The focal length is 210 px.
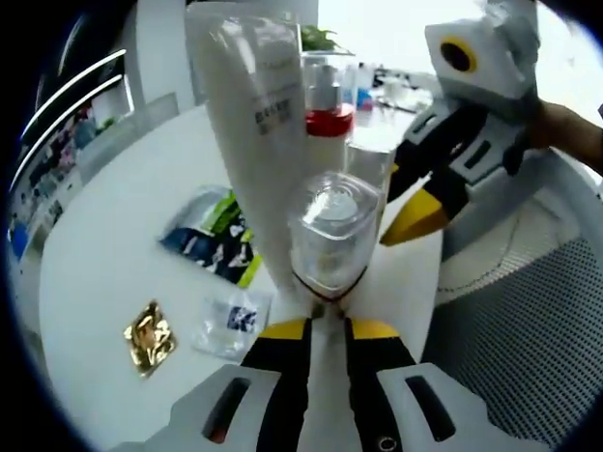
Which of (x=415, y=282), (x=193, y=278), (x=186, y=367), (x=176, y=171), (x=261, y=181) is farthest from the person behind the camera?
(x=176, y=171)

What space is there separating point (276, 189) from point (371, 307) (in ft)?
0.417

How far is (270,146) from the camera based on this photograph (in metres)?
0.069

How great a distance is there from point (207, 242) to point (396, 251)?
0.201 m

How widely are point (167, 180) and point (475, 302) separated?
0.500 m

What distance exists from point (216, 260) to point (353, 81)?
23.69 inches

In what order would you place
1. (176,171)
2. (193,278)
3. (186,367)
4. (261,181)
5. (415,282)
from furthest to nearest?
(176,171) > (193,278) > (415,282) > (186,367) > (261,181)

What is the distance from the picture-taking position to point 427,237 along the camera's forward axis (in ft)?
0.639

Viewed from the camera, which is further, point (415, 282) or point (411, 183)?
point (415, 282)

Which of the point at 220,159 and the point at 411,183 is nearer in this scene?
the point at 411,183

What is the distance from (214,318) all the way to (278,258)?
98mm

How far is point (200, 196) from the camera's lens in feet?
0.893

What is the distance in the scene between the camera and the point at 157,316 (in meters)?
0.154

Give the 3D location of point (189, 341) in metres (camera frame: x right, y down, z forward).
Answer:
(-0.101, 0.099, 0.140)

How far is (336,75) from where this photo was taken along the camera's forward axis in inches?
3.41

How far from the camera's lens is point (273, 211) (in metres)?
0.089

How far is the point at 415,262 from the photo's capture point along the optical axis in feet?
0.578

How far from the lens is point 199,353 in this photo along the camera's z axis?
13.3 centimetres

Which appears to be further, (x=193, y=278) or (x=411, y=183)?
(x=193, y=278)

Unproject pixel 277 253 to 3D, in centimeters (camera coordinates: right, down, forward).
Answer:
(-1.3, 1.5, 11.1)

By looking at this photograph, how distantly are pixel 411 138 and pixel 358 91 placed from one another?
501 millimetres

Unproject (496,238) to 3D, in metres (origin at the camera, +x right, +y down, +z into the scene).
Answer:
(0.201, 0.011, 0.141)

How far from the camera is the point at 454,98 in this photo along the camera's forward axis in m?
0.101
